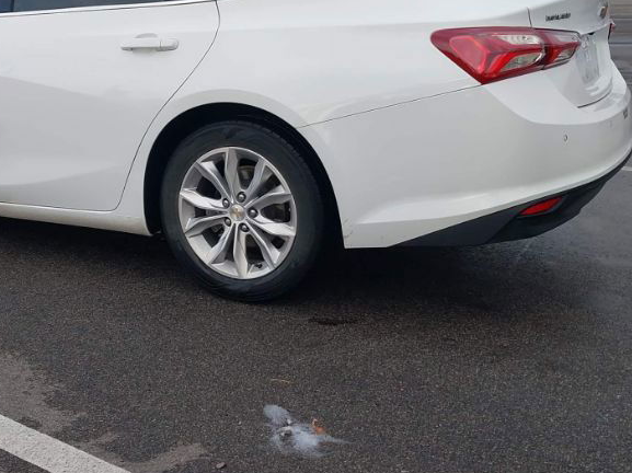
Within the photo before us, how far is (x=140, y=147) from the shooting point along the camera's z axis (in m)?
4.03

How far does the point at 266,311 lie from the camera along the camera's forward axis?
4.05 metres

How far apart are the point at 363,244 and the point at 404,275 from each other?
81 centimetres

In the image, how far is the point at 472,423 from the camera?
3.15 metres

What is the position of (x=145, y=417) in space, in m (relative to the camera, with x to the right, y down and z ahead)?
(-0.56, 0.59, 3.16)

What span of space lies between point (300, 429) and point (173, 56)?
166cm

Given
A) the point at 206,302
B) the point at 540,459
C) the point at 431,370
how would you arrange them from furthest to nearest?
the point at 206,302, the point at 431,370, the point at 540,459

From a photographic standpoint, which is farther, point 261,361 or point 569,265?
point 569,265

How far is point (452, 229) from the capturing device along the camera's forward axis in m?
3.64

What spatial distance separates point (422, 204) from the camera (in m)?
3.64

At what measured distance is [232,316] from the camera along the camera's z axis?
13.2 ft

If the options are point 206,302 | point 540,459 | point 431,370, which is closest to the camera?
point 540,459

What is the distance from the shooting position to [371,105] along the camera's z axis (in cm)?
358

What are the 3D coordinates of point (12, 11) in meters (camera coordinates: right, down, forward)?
(-1.41, -1.05, 4.32)

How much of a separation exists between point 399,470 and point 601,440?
649 millimetres

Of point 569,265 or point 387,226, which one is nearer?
point 387,226

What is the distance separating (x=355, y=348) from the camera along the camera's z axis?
12.2 ft

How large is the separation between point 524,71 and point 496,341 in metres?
1.03

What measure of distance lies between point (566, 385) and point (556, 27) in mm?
1339

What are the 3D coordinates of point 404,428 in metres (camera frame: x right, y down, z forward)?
(0.28, 0.61, 3.12)

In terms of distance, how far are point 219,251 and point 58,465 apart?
1405 mm

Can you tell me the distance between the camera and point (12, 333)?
382cm
